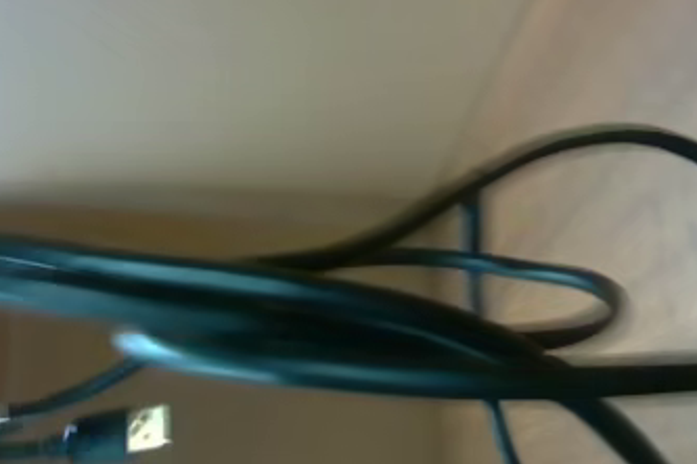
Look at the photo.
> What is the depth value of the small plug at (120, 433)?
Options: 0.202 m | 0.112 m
0.202 m
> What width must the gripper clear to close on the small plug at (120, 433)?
0.016 m
